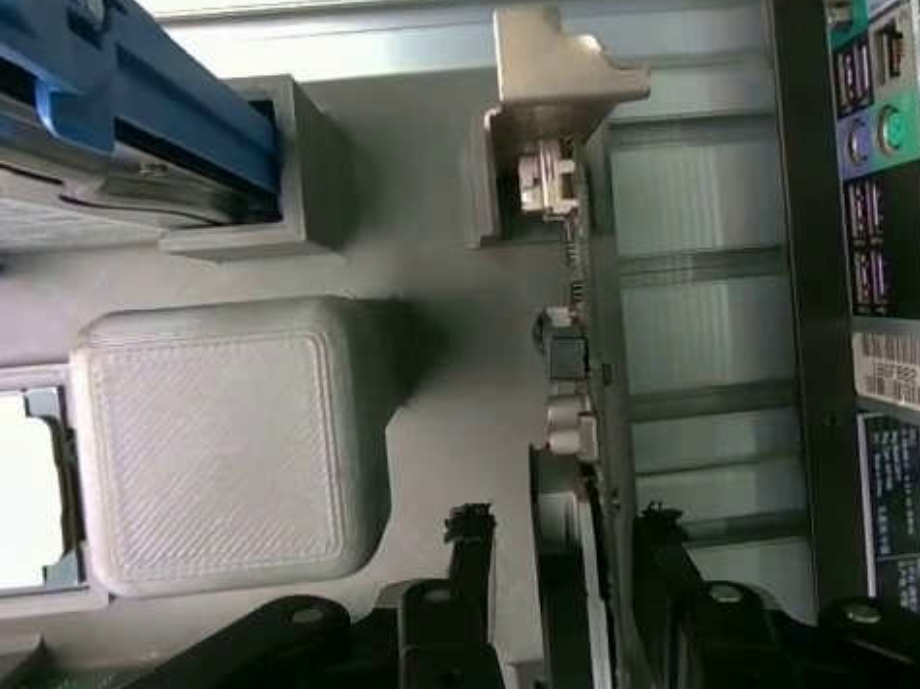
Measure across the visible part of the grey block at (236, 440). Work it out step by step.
Actual span: about 2.8 cm
Edges: (225, 304), (248, 587)
Apparent span = sqrt((248 - 225)^2 + (587 - 304)^2) = 284 px
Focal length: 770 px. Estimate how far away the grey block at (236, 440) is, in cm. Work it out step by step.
Depth = focal length * actual span / apparent span = 770 * 2.8 / 284 = 7.6 cm
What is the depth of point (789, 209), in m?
0.208
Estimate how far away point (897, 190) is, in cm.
18.1
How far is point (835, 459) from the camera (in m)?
0.212
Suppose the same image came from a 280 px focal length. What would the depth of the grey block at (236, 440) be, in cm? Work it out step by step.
Depth = focal length * actual span / apparent span = 280 * 2.8 / 284 = 2.8 cm
